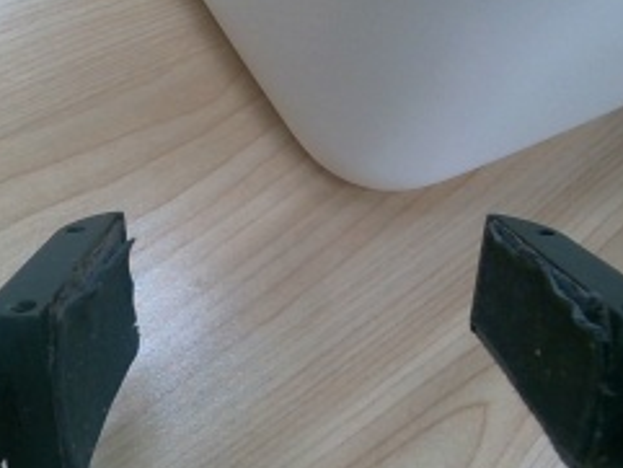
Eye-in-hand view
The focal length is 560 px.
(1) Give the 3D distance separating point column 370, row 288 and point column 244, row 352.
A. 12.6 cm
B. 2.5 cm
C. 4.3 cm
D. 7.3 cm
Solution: C
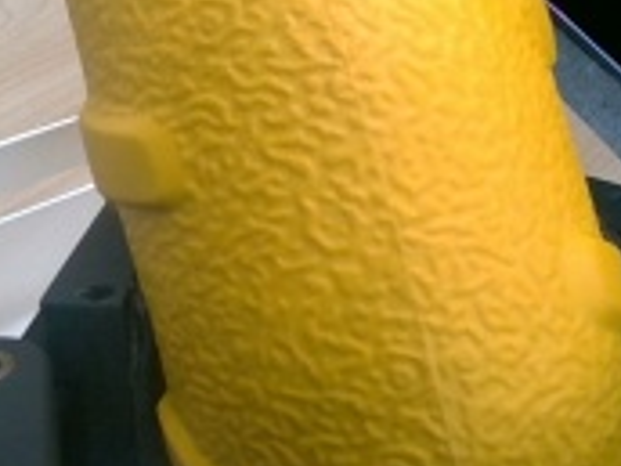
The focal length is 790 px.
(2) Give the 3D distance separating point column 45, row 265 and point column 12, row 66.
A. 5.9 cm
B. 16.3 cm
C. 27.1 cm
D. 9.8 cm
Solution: B
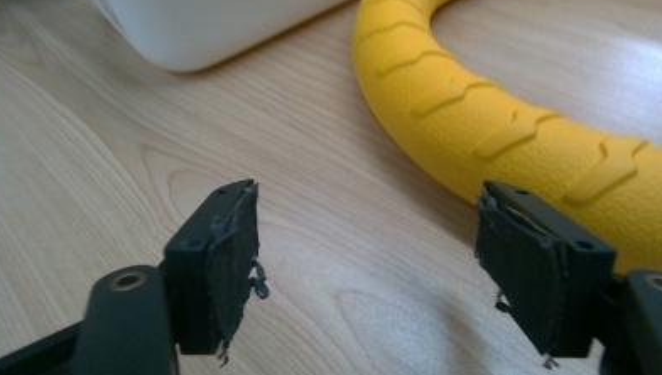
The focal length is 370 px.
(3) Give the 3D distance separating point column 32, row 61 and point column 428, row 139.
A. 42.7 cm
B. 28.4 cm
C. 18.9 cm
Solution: B
